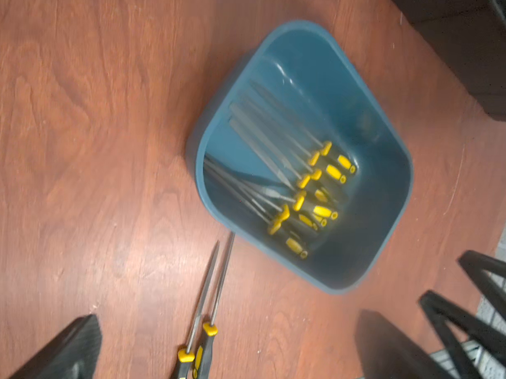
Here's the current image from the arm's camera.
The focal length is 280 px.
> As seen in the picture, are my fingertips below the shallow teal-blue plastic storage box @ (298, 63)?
Yes.
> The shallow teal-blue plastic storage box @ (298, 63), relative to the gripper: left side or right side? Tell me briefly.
Right, no doubt.
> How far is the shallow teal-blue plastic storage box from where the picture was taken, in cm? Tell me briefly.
26.5 cm or so.
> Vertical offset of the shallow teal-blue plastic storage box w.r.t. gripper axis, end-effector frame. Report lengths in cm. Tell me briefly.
It's 4.8 cm up.
